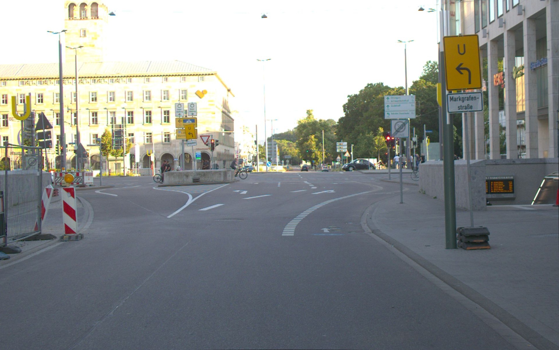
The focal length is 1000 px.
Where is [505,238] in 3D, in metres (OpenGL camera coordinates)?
(4.20, -1.22, -18.34)

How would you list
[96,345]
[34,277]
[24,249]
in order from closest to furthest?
[96,345] < [34,277] < [24,249]

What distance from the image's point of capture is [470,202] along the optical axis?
29.5 metres

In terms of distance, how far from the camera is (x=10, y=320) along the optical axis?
385 inches

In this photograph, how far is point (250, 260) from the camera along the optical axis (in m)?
15.4

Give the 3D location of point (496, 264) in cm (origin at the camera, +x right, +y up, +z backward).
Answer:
(308, -130, -1407)

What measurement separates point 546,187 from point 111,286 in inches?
1152

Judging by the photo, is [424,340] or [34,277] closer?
[424,340]

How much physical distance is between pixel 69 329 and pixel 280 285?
3741mm

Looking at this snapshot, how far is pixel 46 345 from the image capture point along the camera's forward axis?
8194 millimetres

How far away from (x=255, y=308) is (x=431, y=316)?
71.2 inches

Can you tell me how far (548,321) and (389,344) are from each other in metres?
1.85

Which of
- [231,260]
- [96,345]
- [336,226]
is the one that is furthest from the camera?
[336,226]

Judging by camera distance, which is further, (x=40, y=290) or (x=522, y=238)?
(x=522, y=238)

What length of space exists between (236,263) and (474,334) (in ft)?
21.8

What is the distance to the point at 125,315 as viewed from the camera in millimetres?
9850

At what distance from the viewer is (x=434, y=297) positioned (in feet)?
36.7

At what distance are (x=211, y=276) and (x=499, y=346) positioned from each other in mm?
5656

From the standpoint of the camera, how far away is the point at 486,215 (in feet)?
83.3

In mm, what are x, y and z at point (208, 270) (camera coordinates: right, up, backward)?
(-975, -1375, -14011)

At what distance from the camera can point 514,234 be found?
62.5 ft

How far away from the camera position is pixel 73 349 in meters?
8.06

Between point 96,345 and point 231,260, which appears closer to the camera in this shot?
point 96,345
